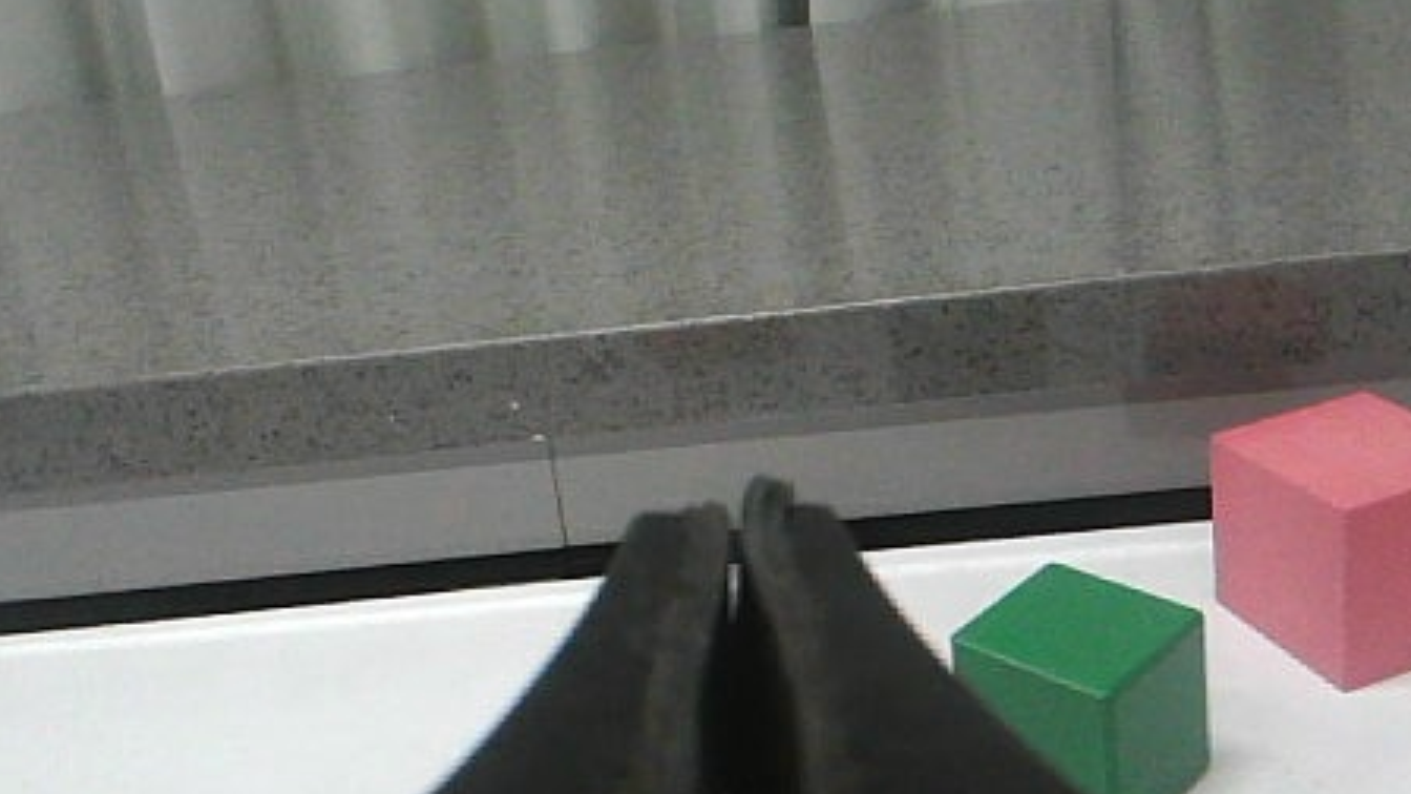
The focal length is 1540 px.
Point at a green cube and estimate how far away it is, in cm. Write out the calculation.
Position in the image: (1081, 660)
Edges: (1021, 587), (1204, 769)
Size in the image = sqrt((1204 - 1021)^2 + (769 - 587)^2) = 258 px
Actual size: about 6.8 cm
Depth = focal length * actual size / size in the image = 1540 * 6.8 / 258 = 40.6 cm
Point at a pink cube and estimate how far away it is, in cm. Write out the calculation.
Position in the image: (1362, 512)
Edges: (1357, 395), (1370, 682)
Size in the image = sqrt((1370 - 1357)^2 + (682 - 395)^2) = 287 px
Actual size: about 9.0 cm
Depth = focal length * actual size / size in the image = 1540 * 9.0 / 287 = 48.3 cm
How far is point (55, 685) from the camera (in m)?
0.555
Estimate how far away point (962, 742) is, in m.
0.082
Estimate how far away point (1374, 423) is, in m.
0.487
